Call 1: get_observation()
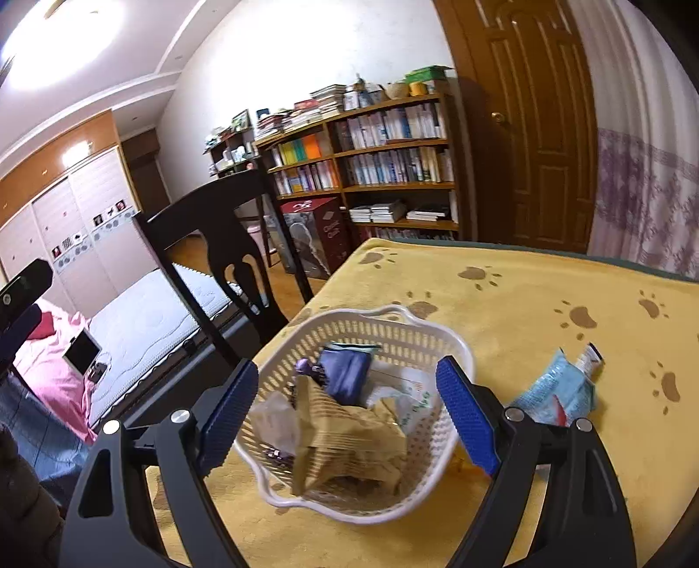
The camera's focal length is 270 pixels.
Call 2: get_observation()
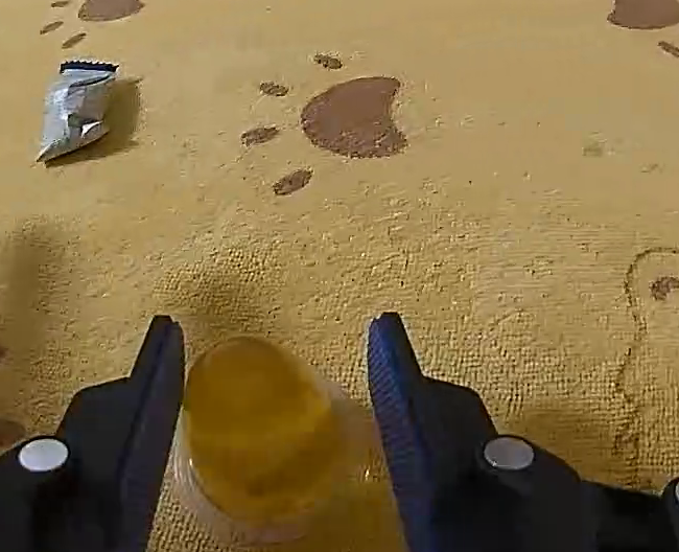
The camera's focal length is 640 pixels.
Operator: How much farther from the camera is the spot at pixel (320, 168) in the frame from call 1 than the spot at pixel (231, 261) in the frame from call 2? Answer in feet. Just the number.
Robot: 5.5
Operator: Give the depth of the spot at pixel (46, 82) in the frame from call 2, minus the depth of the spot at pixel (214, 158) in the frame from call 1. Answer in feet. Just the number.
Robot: -7.8
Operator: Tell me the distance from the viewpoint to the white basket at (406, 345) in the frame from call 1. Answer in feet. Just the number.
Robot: 0.8
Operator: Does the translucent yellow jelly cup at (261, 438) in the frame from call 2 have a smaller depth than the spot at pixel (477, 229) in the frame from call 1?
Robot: Yes.
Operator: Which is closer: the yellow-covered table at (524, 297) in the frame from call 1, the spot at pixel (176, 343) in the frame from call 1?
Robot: yellow-covered table at (524, 297) in the frame from call 1
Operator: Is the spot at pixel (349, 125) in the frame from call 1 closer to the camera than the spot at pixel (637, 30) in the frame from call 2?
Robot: No.
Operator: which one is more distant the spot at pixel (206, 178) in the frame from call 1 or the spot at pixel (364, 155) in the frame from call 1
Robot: spot at pixel (206, 178) in the frame from call 1
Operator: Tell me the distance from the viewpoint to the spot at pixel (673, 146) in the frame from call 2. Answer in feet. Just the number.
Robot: 0.6
